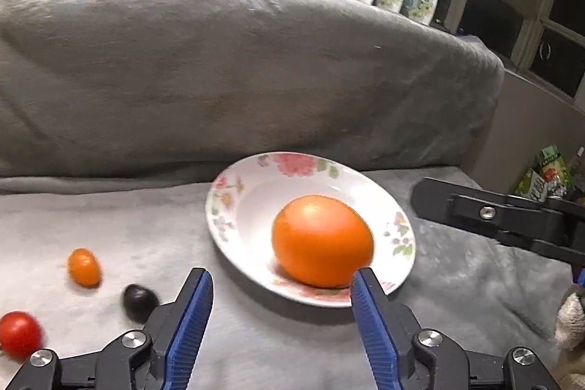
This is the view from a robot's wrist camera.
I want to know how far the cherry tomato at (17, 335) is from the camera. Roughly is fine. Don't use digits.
Fourteen centimetres
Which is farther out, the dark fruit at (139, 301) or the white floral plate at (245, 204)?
The white floral plate
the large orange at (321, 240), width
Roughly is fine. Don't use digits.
Seven centimetres
